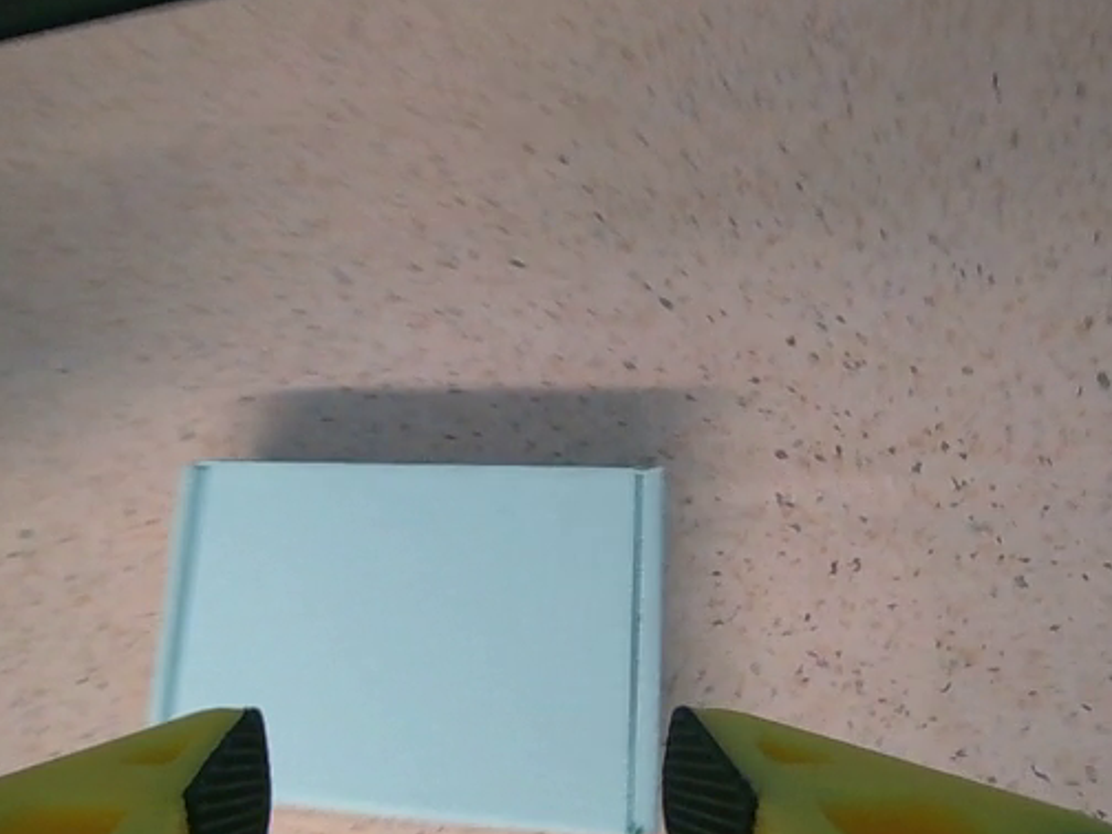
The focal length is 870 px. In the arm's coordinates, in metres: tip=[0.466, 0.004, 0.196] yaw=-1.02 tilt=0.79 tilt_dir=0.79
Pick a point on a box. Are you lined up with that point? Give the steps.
Box: at (407, 634)
Spot straight below the gripper: (596, 718)
Gap right in the image ≈ -0.054 m
Gap up in the image ≈ 0.024 m
Image right, in the arm's axes = (cos(yaw), sin(yaw)) = (cos(-1.02), sin(-1.02)) = (0.523, -0.852)
Image up, in the arm's axes = (-sin(yaw), cos(yaw)) = (0.852, 0.523)
Move = gap right × image right + gap up × image up = -0.054 × (0.523, -0.852) + 0.024 × (0.852, 0.523) = (-0.008, 0.059) m
Goal = tip + move = (0.466, 0.004) + (-0.008, 0.059) = (0.458, 0.063) m
Distance to move = √((-0.008)² + 0.059²) = 0.060 m
Lined up (within 0.02 m)? 0.060 ≥ 0.02, so no
